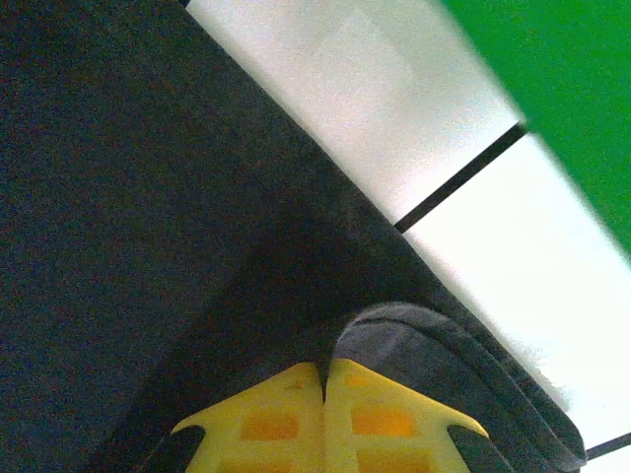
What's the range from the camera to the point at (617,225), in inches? 4.2 in
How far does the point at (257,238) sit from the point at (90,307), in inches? 2.9 in
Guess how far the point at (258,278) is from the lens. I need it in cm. 13.9 cm
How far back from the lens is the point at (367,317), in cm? 12.1 cm
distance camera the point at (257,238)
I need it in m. 0.136 m
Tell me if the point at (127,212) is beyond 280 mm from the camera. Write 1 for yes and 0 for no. 0
